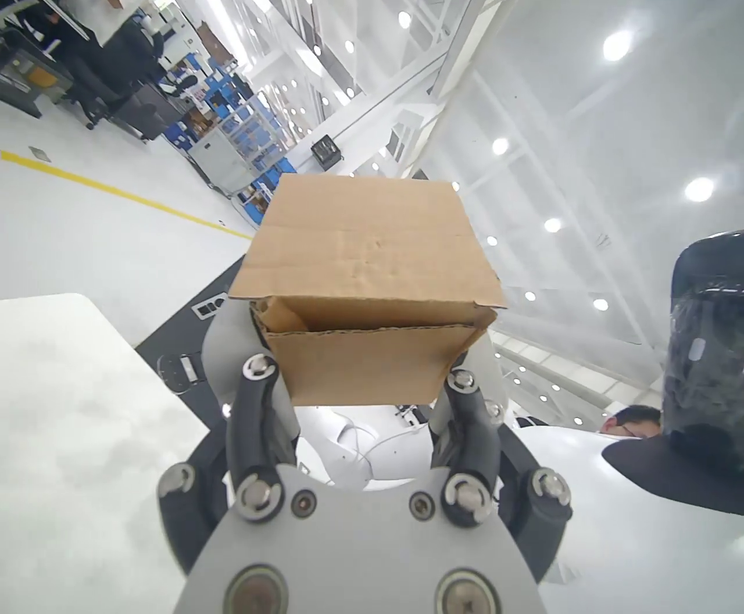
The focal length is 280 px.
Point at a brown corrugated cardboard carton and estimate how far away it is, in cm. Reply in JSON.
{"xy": [370, 282], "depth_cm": 8.7}
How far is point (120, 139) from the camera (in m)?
3.103
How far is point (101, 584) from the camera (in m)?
0.326
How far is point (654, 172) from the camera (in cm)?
371.5
